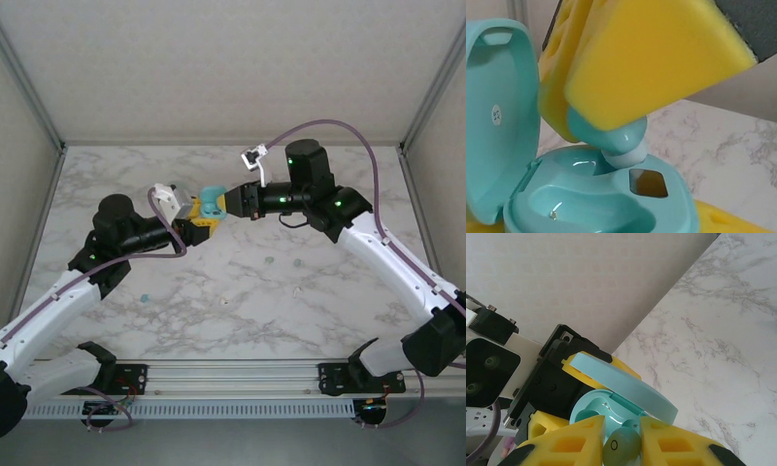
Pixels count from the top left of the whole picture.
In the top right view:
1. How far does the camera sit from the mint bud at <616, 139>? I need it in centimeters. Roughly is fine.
8 centimeters from the camera.
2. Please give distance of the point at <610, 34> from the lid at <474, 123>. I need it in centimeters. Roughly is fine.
It's about 3 centimeters.
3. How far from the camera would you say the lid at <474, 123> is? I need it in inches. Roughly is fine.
Close to 3 inches.
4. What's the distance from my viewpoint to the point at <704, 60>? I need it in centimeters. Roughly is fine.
I'd estimate 7 centimeters.
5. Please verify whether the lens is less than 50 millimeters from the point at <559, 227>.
No.
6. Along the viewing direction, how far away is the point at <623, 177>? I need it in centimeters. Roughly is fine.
I'd estimate 8 centimeters.
